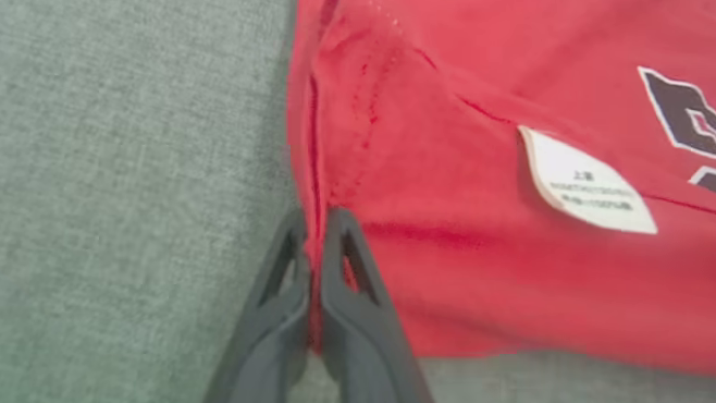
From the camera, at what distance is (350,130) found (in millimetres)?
140

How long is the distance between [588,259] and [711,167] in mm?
85

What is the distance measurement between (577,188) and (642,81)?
91 millimetres

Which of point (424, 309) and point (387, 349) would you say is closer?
point (387, 349)

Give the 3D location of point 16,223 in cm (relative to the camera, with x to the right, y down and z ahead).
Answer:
(-7.1, 0.5, 10.3)

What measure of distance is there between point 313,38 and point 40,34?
0.240 ft

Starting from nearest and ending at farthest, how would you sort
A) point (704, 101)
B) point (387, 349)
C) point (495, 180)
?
point (387, 349)
point (495, 180)
point (704, 101)

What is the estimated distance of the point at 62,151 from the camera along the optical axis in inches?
4.51

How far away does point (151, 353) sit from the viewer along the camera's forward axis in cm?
10.3

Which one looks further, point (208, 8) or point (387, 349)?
point (208, 8)

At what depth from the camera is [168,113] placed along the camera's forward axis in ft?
0.432

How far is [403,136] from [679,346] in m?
0.101

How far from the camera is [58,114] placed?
11.9 centimetres

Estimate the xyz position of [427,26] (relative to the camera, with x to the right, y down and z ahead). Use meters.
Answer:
(0.024, -0.060, 0.184)

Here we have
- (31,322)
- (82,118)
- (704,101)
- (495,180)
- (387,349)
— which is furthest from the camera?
(704,101)

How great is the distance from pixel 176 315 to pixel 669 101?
20.6 centimetres

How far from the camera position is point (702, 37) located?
0.855 ft

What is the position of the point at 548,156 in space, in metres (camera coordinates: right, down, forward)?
(0.057, -0.013, 0.162)

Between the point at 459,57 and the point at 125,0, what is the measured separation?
0.352 feet

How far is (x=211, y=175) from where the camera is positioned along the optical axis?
0.128 metres

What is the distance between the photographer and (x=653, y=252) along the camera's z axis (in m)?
0.163

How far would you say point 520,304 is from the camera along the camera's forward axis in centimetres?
14.1

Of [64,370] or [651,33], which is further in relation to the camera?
[651,33]
